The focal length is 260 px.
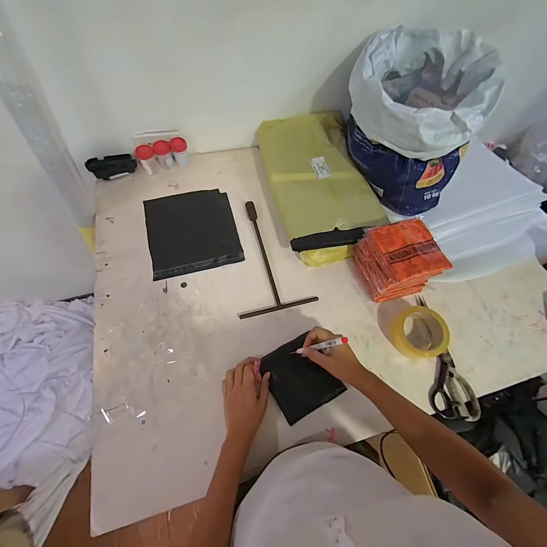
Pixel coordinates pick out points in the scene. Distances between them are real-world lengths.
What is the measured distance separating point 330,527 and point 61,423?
1.31m

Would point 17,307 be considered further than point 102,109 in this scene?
Yes

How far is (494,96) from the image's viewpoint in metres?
0.49

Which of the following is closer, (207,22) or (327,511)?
(327,511)

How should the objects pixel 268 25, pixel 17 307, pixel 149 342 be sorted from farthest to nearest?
1. pixel 17 307
2. pixel 268 25
3. pixel 149 342

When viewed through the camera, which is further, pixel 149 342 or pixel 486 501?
pixel 149 342

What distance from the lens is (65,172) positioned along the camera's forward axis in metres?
0.53

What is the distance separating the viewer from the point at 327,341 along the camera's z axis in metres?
0.46

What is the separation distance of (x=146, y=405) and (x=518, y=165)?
164.1 cm

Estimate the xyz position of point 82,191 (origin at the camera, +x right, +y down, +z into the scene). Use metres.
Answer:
(-0.446, -0.192, 0.590)

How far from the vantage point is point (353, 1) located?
0.51 metres

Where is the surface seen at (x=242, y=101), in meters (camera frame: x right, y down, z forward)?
(-0.087, -0.477, 0.698)

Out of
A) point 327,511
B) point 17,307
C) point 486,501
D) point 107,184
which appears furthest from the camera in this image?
point 17,307

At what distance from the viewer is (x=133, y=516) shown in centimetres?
40.5

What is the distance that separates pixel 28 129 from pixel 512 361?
42.00 inches

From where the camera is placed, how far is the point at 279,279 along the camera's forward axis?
1.993ft

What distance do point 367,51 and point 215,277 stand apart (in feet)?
2.00

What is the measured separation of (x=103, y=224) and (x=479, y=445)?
4.309 ft

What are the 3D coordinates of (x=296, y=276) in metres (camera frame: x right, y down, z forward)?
(0.053, 0.005, 0.615)

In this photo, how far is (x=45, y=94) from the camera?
0.52 metres

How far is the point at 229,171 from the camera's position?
74.4cm

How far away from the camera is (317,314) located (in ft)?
1.89

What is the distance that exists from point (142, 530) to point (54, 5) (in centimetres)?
157.0
